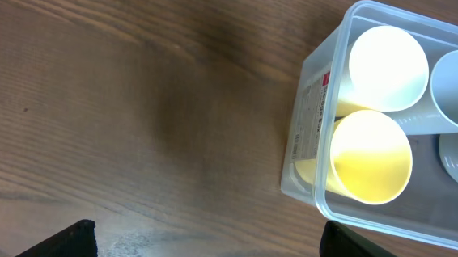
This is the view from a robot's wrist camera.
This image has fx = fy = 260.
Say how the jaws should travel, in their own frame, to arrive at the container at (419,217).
257 millimetres to the right, 147 millimetres down, 169 millimetres forward
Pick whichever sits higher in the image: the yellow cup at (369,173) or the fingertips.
the yellow cup at (369,173)
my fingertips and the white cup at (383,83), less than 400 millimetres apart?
yep
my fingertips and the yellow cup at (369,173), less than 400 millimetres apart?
yep
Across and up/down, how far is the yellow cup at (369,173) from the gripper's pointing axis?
153 millimetres to the right, 61 millimetres down
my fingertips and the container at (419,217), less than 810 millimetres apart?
yep
